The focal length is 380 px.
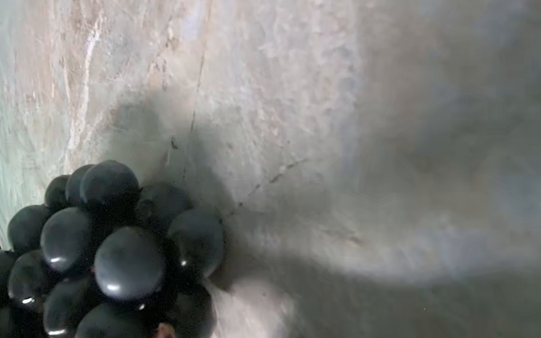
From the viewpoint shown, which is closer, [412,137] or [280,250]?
[412,137]

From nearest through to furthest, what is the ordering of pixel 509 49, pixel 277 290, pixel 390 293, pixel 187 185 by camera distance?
1. pixel 509 49
2. pixel 390 293
3. pixel 277 290
4. pixel 187 185

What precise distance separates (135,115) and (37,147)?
185 millimetres

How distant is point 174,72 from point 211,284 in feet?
0.211

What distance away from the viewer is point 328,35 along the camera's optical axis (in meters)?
0.077

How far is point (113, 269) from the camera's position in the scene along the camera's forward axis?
3.55 inches

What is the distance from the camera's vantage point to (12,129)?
34.9cm

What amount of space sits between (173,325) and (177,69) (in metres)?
0.070

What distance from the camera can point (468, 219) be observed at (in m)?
0.066

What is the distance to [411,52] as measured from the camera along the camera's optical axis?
2.64 inches

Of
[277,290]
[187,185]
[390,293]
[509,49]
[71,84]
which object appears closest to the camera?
[509,49]

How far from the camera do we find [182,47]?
11.4cm

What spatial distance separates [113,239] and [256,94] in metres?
0.049

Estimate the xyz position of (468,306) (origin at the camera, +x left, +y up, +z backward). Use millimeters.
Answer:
(-31, -20, -69)

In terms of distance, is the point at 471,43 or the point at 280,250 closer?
the point at 471,43

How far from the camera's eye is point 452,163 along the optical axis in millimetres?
66

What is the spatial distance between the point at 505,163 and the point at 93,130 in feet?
0.561

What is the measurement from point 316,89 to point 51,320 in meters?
0.088

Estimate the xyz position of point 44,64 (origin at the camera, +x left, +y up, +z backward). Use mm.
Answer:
(147, 64, -228)

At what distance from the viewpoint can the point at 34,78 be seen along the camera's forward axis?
9.95 inches

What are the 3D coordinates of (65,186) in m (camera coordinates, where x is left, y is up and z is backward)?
(0.073, -0.006, -0.128)

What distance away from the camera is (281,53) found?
8.6 cm

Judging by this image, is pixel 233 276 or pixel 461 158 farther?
pixel 233 276
